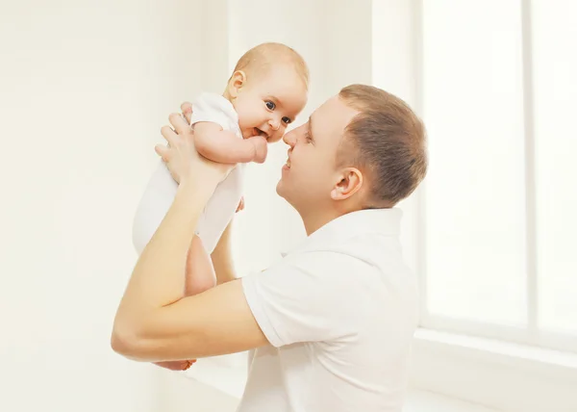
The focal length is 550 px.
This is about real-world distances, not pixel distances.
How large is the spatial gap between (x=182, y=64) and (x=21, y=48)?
26.9 inches

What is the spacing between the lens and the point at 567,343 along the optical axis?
1706mm

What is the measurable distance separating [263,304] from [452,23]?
1.65m

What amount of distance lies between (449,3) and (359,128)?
138 cm

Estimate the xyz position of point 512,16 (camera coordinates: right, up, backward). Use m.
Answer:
(0.80, 0.68, -1.97)

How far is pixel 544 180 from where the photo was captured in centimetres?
180

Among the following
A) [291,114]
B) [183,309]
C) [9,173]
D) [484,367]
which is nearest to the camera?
[183,309]

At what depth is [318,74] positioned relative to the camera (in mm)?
2373

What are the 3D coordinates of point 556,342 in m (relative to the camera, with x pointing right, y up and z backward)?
(0.84, -0.43, -1.74)

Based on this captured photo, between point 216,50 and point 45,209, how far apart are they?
986 mm

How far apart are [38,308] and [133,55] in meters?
1.13

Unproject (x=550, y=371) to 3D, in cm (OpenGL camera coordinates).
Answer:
(74, -47, -156)

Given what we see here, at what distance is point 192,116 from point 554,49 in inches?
49.6

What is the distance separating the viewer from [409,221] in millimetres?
2184

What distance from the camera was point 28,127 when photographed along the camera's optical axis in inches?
84.5

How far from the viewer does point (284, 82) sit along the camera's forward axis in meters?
1.28

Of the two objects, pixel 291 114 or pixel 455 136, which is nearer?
pixel 291 114

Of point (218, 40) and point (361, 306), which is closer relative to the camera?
point (361, 306)

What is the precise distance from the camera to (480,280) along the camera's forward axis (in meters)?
2.06

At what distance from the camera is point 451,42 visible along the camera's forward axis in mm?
2174

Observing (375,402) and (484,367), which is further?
(484,367)

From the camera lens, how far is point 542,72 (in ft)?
5.97

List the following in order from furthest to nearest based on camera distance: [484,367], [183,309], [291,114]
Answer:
[484,367] > [291,114] > [183,309]
